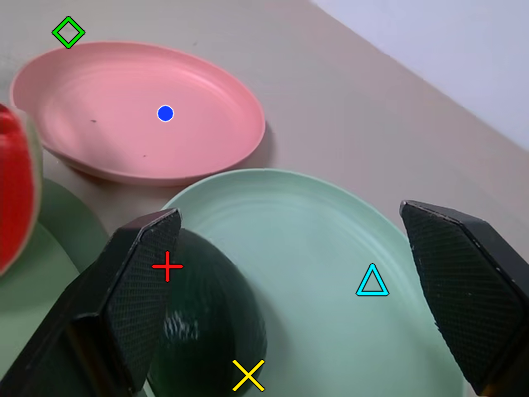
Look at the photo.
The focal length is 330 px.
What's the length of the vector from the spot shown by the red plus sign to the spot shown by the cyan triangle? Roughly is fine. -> 0.18 m
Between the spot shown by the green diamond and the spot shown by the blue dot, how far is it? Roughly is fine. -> 0.17 m
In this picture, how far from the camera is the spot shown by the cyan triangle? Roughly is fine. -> 0.23 m
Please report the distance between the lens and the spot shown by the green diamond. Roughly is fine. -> 0.36 m
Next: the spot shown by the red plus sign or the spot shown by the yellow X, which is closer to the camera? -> The spot shown by the red plus sign
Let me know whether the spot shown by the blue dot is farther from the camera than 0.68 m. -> No
